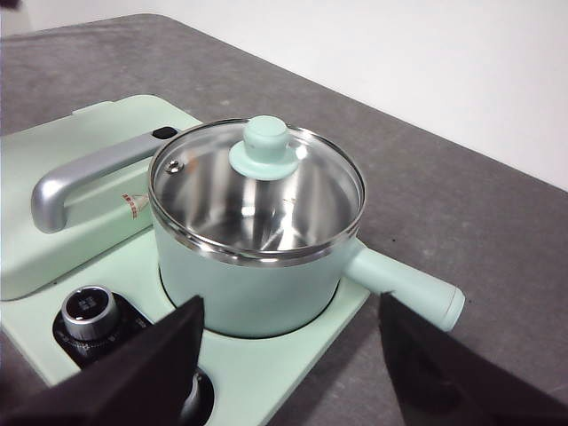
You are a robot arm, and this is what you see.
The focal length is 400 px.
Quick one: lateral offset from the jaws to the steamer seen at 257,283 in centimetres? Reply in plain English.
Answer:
The lateral move that lines the hand up with the steamer seen at 257,283 is 2.2 cm left.
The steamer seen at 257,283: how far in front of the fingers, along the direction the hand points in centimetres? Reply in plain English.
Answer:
The forward offset of the steamer seen at 257,283 from the gripper's fingertips along the gripper's pointing direction is 11.4 cm.
